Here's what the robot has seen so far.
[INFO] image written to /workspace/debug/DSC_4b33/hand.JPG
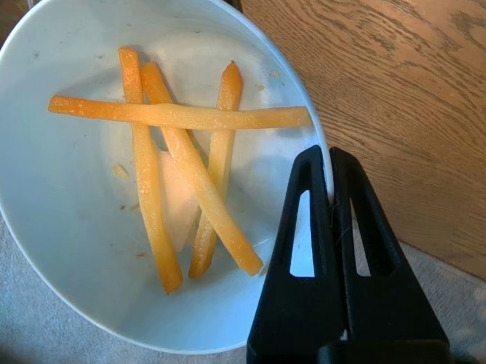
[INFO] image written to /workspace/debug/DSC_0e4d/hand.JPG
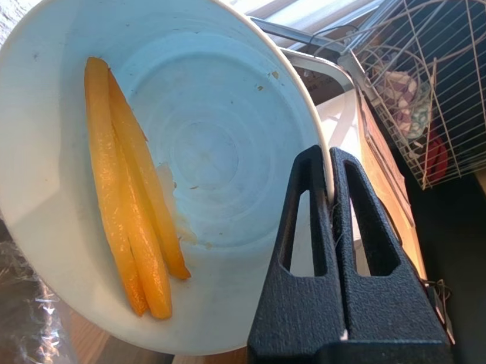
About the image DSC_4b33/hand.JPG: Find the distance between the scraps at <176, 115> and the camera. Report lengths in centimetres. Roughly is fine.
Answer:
The depth is 14 centimeters.
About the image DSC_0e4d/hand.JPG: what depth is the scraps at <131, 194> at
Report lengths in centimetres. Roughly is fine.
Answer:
It's roughly 16 centimeters from the lens.
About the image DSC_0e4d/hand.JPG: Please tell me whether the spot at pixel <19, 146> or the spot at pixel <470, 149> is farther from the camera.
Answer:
The spot at pixel <470, 149> sits farther back.
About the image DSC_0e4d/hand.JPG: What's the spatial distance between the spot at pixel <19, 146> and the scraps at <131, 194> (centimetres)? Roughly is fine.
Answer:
Estimated: 4 centimeters.
